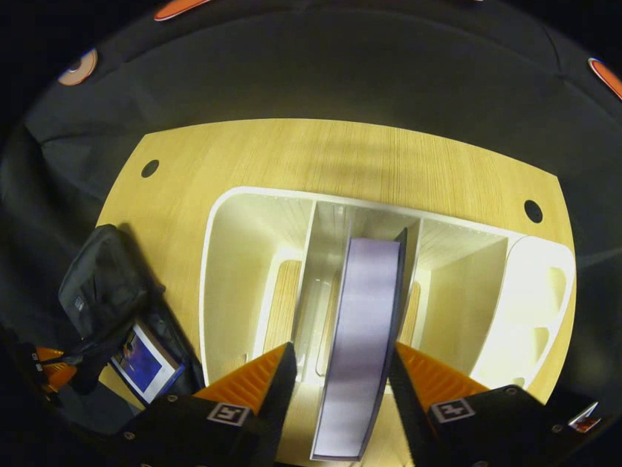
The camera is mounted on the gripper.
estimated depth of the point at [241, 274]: 251mm
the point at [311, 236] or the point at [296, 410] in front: The point at [311, 236]
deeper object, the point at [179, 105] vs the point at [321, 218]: The point at [179, 105]
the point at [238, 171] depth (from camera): 417mm
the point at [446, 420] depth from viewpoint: 44mm
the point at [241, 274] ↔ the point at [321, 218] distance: 117mm
